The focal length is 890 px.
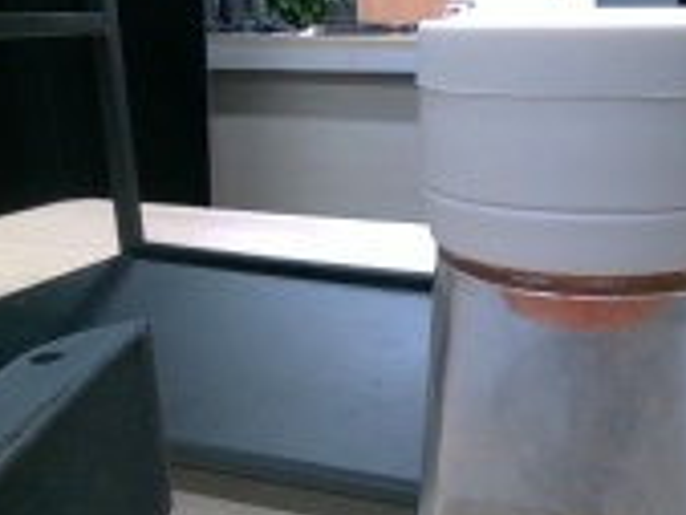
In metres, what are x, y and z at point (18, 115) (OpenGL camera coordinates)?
(-0.577, 0.256, -1.743)

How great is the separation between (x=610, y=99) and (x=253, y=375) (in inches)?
9.95

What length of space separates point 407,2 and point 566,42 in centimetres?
383.4

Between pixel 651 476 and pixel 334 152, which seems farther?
pixel 334 152

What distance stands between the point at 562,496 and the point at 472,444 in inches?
0.70

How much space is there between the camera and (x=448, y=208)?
13.9 centimetres

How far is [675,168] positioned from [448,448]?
0.214 feet

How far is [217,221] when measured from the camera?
699mm

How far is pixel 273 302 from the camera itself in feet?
1.451

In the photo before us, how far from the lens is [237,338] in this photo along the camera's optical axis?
0.393 m

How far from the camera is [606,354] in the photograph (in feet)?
0.435

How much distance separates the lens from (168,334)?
41.5cm

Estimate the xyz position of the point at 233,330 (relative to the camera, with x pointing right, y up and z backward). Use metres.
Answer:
(-0.046, -0.033, -0.405)

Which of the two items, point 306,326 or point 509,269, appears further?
point 306,326

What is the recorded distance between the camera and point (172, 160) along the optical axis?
1658 mm

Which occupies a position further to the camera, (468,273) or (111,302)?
(111,302)

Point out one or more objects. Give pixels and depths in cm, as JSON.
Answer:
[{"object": "jar", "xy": [590, 403], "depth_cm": 13.6}]

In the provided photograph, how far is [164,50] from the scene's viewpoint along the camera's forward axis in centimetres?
160.1
